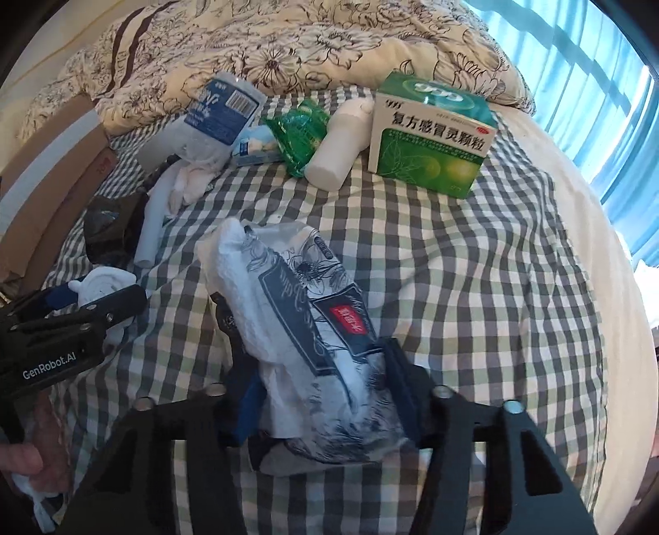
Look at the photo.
Tell me how far it is between point column 139, row 273 and point column 305, row 489. [mm] Number only.
192
How far from the camera would you say point column 252, row 411 is (mm)? Number only.
76
depth check: point column 305, row 489 vs point column 139, row 273, which is farther
point column 139, row 273
